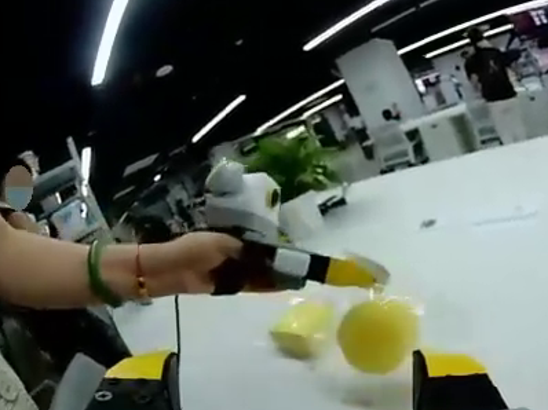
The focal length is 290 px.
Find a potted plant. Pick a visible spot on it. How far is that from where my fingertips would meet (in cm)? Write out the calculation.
Where the fingertips would meet: at (318, 346), depth ≈ 12.8 cm
Potted plant: at (296, 163), depth ≈ 87.6 cm
Forward = object depth - fingertip depth = 87.6 - 12.8 = 74.8 cm
Right of the fingertips ≈ -0.4 cm
Down from the fingertips ≈ -25.3 cm
Total distance = sqrt(forward^2 + right^2 + down^2) = sqrt(74.8^2 + (-0.4)^2 + (-25.3)^2) = 79.0 cm
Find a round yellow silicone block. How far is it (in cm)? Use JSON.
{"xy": [379, 329], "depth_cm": 25.7}
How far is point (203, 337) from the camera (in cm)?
58.1
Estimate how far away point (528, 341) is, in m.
0.215
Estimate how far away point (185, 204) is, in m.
5.282
